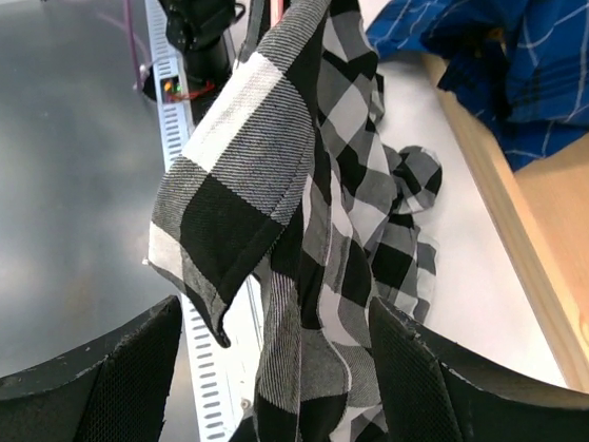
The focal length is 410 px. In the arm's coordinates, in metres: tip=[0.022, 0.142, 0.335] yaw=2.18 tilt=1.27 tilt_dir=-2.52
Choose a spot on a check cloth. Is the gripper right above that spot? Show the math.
Check cloth: pixel (287, 192)
Spot straight below the gripper: (273, 302)
Offset right in the image ≈ 0.006 m
Offset up in the image ≈ 0.026 m
Image right, in the arm's axes = (cos(yaw), sin(yaw)) = (cos(2.18), sin(2.18)) = (-0.572, 0.820)
Image up, in the arm's axes = (-sin(yaw), cos(yaw)) = (-0.820, -0.572)
Move = offset right × image right + offset up × image up = 0.006 × (-0.572, 0.820) + 0.026 × (-0.820, -0.572) = (-0.025, -0.010) m
New position = tip + move = (0.022, 0.142) + (-0.025, -0.010) = (-0.003, 0.132) m
Distance to move = √((-0.025)² + (-0.010)²) = 0.027 m
Lined up (within 0.02 m)? 0.027 ≥ 0.02, so no
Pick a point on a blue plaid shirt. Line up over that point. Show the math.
Blue plaid shirt: pixel (532, 55)
Spot straight below the gripper: (273, 302)
Offset right in the image ≈ 0.227 m
Offset up in the image ≈ 0.264 m
Image right, in the arm's axes = (cos(yaw), sin(yaw)) = (cos(2.18), sin(2.18)) = (-0.572, 0.820)
Image up, in the arm's axes = (-sin(yaw), cos(yaw)) = (-0.820, -0.572)
Move = offset right × image right + offset up × image up = 0.227 × (-0.572, 0.820) + 0.264 × (-0.820, -0.572) = (-0.346, 0.035) m
New position = tip + move = (0.022, 0.142) + (-0.346, 0.035) = (-0.324, 0.177) m
Distance to move = √((-0.346)² + 0.035²) = 0.348 m
Already lined up (within 0.02 m)? 0.348 ≥ 0.02, so no
